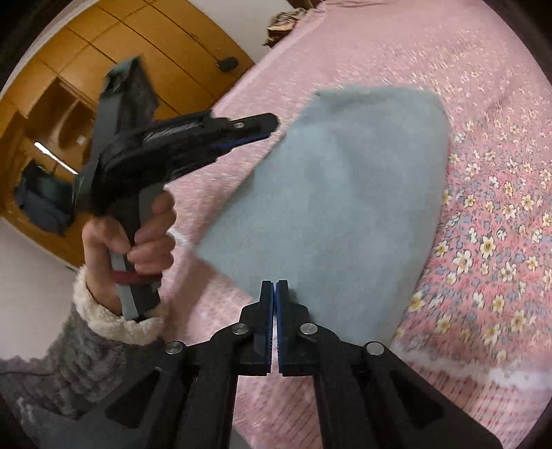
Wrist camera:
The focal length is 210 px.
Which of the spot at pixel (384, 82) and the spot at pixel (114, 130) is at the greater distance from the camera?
The spot at pixel (384, 82)
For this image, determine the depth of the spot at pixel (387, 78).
Approximately 8.2 inches
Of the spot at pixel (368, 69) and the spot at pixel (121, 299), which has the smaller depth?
The spot at pixel (121, 299)
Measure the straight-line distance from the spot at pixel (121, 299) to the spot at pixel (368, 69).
Approximately 17.7 inches
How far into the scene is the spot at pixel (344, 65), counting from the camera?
Approximately 11.7 inches
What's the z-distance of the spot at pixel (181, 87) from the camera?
Approximately 54.8 inches
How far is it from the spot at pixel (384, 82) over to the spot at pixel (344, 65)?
Approximately 5.6 inches
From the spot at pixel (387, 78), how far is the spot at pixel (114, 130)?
Approximately 12.8 inches
